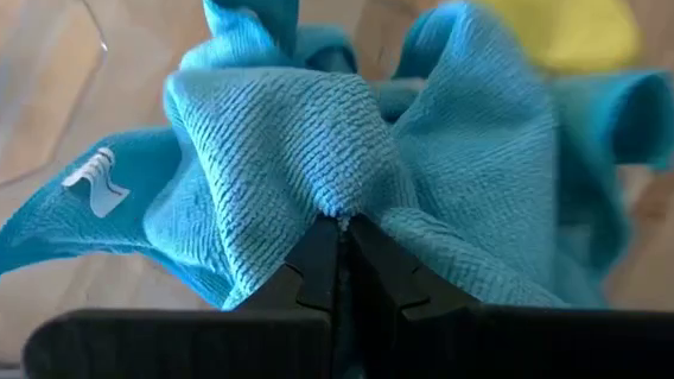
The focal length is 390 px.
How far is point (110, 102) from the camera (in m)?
0.23
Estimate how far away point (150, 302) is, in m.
0.22
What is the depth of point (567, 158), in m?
0.12
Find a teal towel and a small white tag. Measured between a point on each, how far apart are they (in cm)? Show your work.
Teal towel: at (317, 153), depth ≈ 10.2 cm
Small white tag: at (95, 183), depth ≈ 15.2 cm
Gap across the image ≈ 8.7 cm
Depth gap = 15.2 - 10.2 = 5.0 cm
Straight-line distance = √(gap across the image² + depth gap²) = √(8.7² + 5.0²) = 10.0 cm
